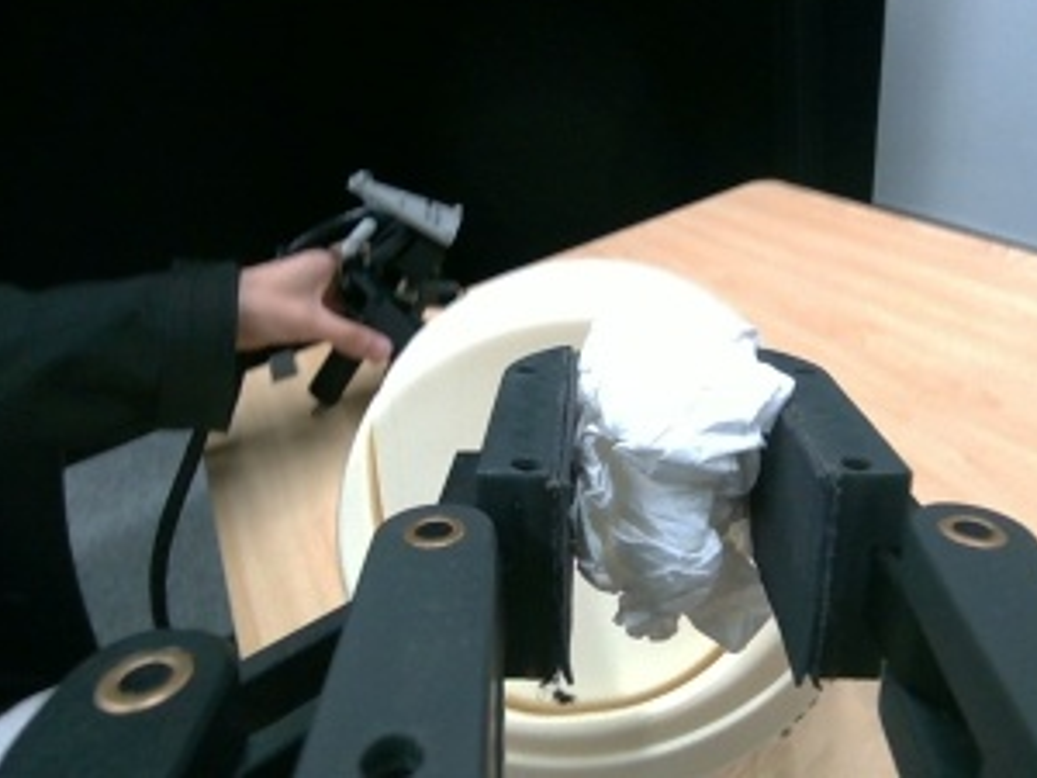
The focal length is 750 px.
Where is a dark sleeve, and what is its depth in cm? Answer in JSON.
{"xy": [60, 371], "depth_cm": 40.1}
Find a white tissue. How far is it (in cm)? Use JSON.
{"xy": [655, 513], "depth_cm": 8.9}
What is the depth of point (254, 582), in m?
0.409
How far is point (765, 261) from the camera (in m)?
0.645
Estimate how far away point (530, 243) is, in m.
1.865
